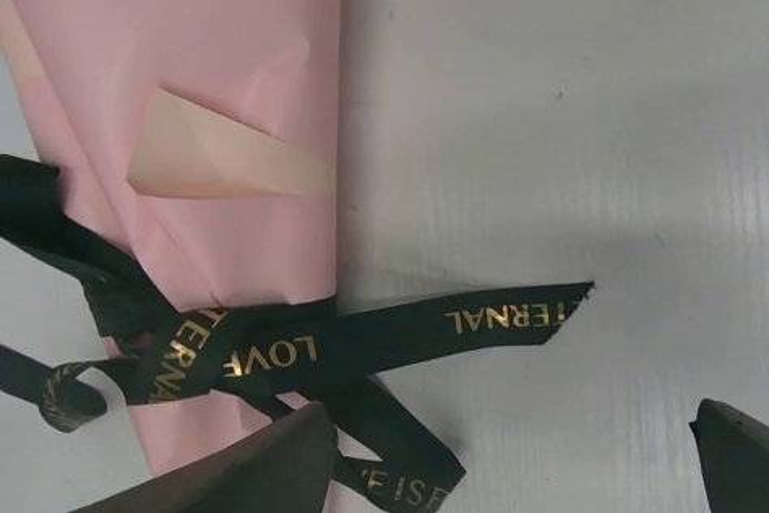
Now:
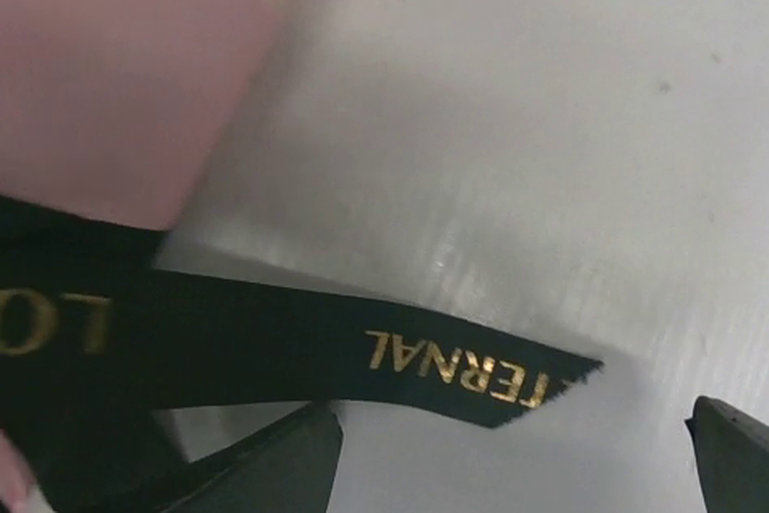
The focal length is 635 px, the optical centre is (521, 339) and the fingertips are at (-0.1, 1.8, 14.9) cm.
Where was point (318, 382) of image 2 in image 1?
[435, 348]
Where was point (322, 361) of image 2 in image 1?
[431, 337]
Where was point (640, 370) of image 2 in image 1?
[622, 275]
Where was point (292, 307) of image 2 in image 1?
[403, 314]
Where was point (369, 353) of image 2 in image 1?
[453, 325]
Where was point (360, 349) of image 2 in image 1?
[448, 325]
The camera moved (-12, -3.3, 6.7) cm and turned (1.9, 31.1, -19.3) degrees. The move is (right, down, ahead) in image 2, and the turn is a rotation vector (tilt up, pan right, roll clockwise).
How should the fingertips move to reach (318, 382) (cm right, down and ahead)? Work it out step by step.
Same point in image 1: (435, 348)
Lens distortion: small
Corrected for the turn = (435, 348) rotated by (-1.9, -31.1, 19.3) degrees = (17, 268)
Disparity in x = 17 − 318 = -301 px
Pixels from centre = 17 − 521 = -504 px
Depth = (focal length × move right − pixels from centre × move ahead) ÷ disparity = (635 × (-12) − (-504) × 6.7) ÷ (-301) = (-7620 − (-3376.8)) ÷ (-301) = -4243.2 ÷ (-301) = 14.1 cm
Right of the camera = (x − centre x) × depth ÷ focal length = (318 − 521) × 14.1 ÷ 635 = -4.5 cm
Down from the camera = (y − centre y) × depth ÷ focal length = (382 − 339) × 14.1 ÷ 635 = 1.0 cm
Offset = (right, down, depth) − fingertips = (-4.5, 1.0, 14.1) − (-0.1, 1.8, 14.9) = (-4.4, -0.8, -0.8) cm
If I closed now, would that point be between the fingertips? maybe
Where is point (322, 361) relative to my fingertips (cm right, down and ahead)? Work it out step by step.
Same point in image 1: (431, 337)
Lens distortion: small
Corrected for the turn = (431, 337) rotated by (-1.9, -31.1, 19.3) degrees = (17, 253)
Disparity in x = 17 − 322 = -305 px
Pixels from centre = 17 − 521 = -504 px
Depth = (focal length × move right − pixels from centre × move ahead) ÷ disparity = (635 × (-12) − (-504) × 6.7) ÷ (-305) = (-7620 − (-3376.8)) ÷ (-305) = -4243.2 ÷ (-305) = 13.9 cm
Right of the camera = (x − centre x) × depth ÷ focal length = (322 − 521) × 13.9 ÷ 635 = -4.4 cm
Down from the camera = (y − centre y) × depth ÷ focal length = (361 − 339) × 13.9 ÷ 635 = 0.5 cm
Offset = (right, down, depth) − fingertips = (-4.4, 0.5, 13.9) − (-0.1, 1.8, 14.9) = (-4.3, -1.3, -1.0) cm
If I closed now, would that point be between the fingertips? maybe
